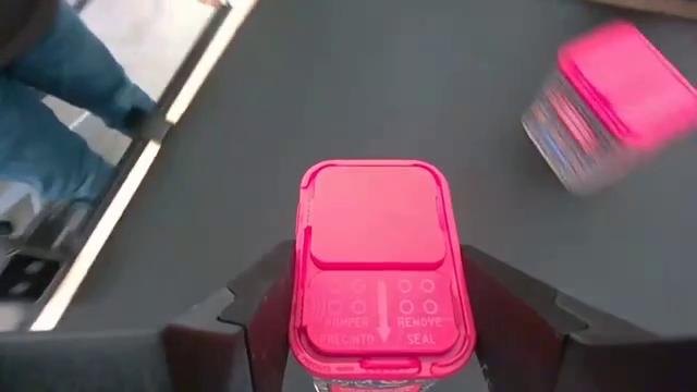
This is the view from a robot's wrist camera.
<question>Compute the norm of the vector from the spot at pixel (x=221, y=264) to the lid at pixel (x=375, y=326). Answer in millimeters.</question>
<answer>238</answer>
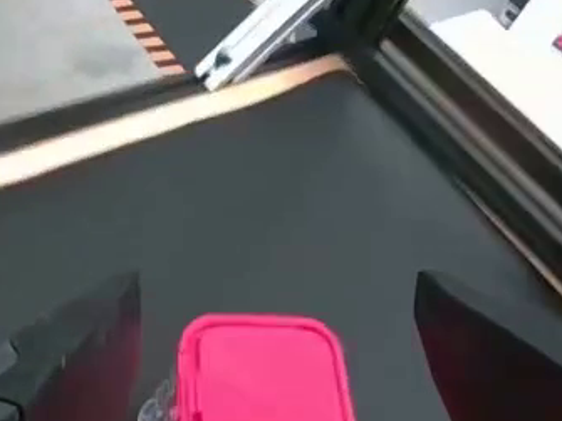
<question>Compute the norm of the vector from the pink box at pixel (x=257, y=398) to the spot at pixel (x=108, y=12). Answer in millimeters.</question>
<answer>1627</answer>
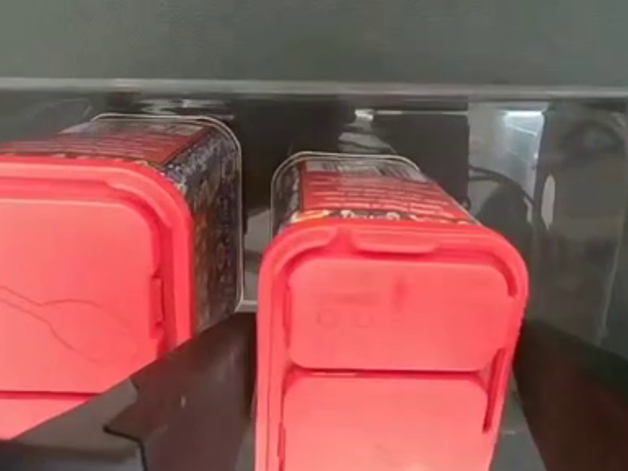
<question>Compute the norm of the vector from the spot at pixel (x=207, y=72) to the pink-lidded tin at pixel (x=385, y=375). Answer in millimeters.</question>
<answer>110</answer>
